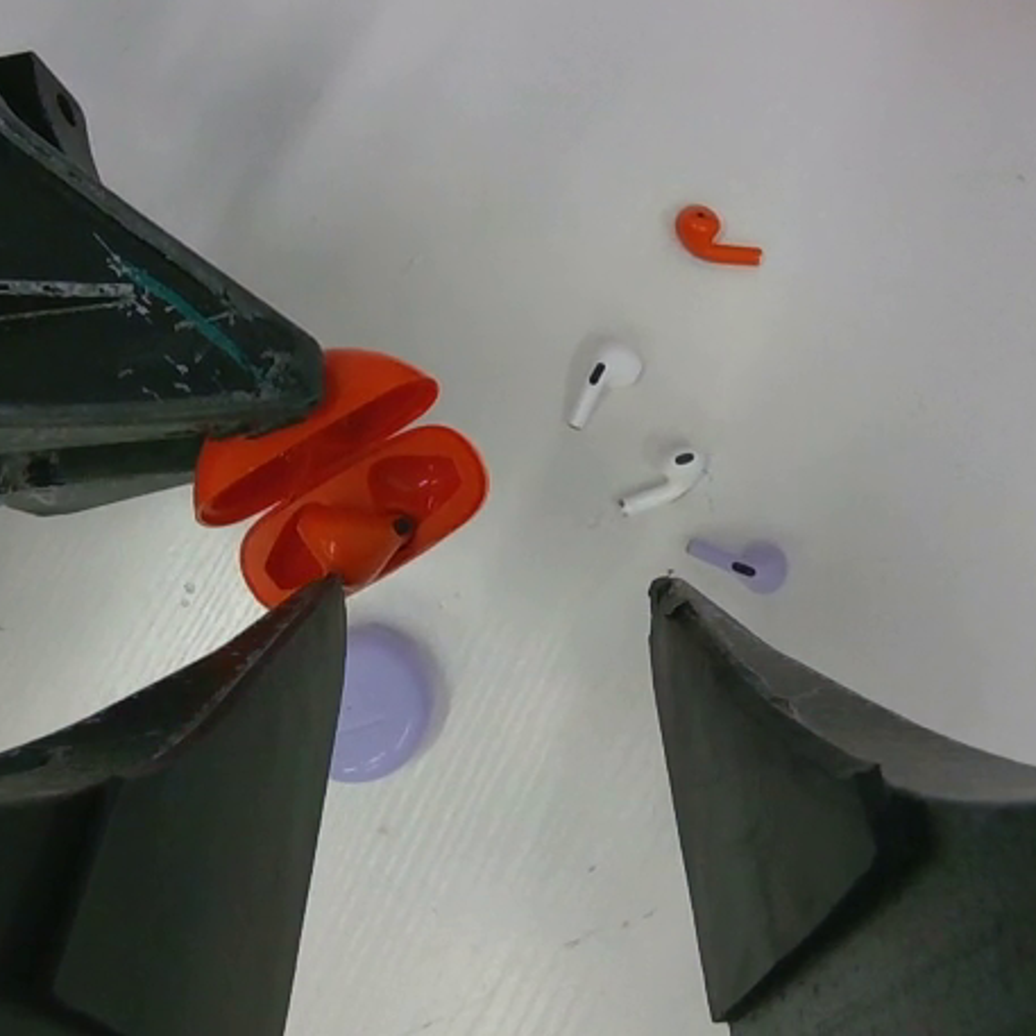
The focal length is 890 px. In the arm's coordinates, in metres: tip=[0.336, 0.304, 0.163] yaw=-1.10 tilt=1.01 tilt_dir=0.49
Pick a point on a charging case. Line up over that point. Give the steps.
Charging case: pixel (377, 504)
Where the gripper would land: (511, 600)
Error right in the image ≈ -0.021 m
Error up in the image ≈ 0.016 m
Image right, in the arm's axes = (cos(yaw), sin(yaw)) = (cos(-1.10), sin(-1.10)) = (0.454, -0.891)
Image up, in the arm's axes = (-sin(yaw), cos(yaw)) = (0.891, 0.454)
Move = error right × image right + error up × image up = -0.021 × (0.454, -0.891) + 0.016 × (0.891, 0.454) = (0.005, 0.026) m
Target = tip + move = (0.336, 0.304) + (0.005, 0.026) = (0.341, 0.330) m
Length of the move = √(0.005² + 0.026²) = 0.026 m
Already lined up (within 0.02 m)? 0.026 ≥ 0.02, so no
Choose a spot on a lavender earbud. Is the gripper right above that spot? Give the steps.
Lavender earbud: pixel (740, 561)
Where the gripper would land: (511, 600)
Error right in the image ≈ 0.075 m
Error up in the image ≈ 0.012 m
Image right, in the arm's axes = (cos(yaw), sin(yaw)) = (cos(-1.10), sin(-1.10)) = (0.454, -0.891)
Image up, in the arm's axes = (-sin(yaw), cos(yaw)) = (0.891, 0.454)
Move = error right × image right + error up × image up = 0.075 × (0.454, -0.891) + 0.012 × (0.891, 0.454) = (0.045, -0.061) m
Target = tip + move = (0.336, 0.304) + (0.045, -0.061) = (0.381, 0.243) m
Length of the move = √(0.045² + (-0.061)²) = 0.076 m
Lined up (within 0.02 m)? 0.076 ≥ 0.02, so no
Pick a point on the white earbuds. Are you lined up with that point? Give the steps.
White earbuds: pixel (604, 379)
Where the gripper would land: (511, 600)
Error right in the image ≈ 0.031 m
Error up in the image ≈ 0.073 m
Image right, in the arm's axes = (cos(yaw), sin(yaw)) = (cos(-1.10), sin(-1.10)) = (0.454, -0.891)
Image up, in the arm's axes = (-sin(yaw), cos(yaw)) = (0.891, 0.454)
Move = error right × image right + error up × image up = 0.031 × (0.454, -0.891) + 0.073 × (0.891, 0.454) = (0.079, 0.006) m
Target = tip + move = (0.336, 0.304) + (0.079, 0.006) = (0.415, 0.310) m
Length of the move = √(0.079² + 0.006²) = 0.079 m
Lined up (within 0.02 m)? 0.079 ≥ 0.02, so no
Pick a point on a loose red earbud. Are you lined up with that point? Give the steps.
Loose red earbud: pixel (706, 234)
Where the gripper would land: (511, 600)
Error right in the image ≈ 0.068 m
Error up in the image ≈ 0.124 m
Image right, in the arm's axes = (cos(yaw), sin(yaw)) = (cos(-1.10), sin(-1.10)) = (0.454, -0.891)
Image up, in the arm's axes = (-sin(yaw), cos(yaw)) = (0.891, 0.454)
Move = error right × image right + error up × image up = 0.068 × (0.454, -0.891) + 0.124 × (0.891, 0.454) = (0.141, -0.004) m
Target = tip + move = (0.336, 0.304) + (0.141, -0.004) = (0.477, 0.300) m
Length of the move = √(0.141² + (-0.004)²) = 0.141 m
Lined up (within 0.02 m)? 0.141 ≥ 0.02, so no
